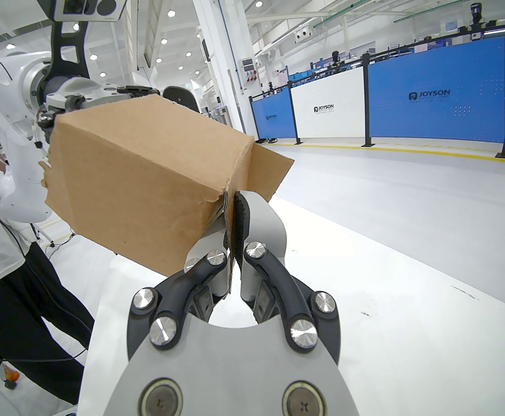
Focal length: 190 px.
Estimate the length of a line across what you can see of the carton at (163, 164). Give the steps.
Physical size ≈ 10.6 cm
Opposite edges: (121, 254), (189, 110)
Size in pixels = √((189 − 121)² + (254 − 110)²) = 159 px
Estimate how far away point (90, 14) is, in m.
0.150
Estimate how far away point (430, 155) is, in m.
2.029
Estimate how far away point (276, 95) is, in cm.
368.1
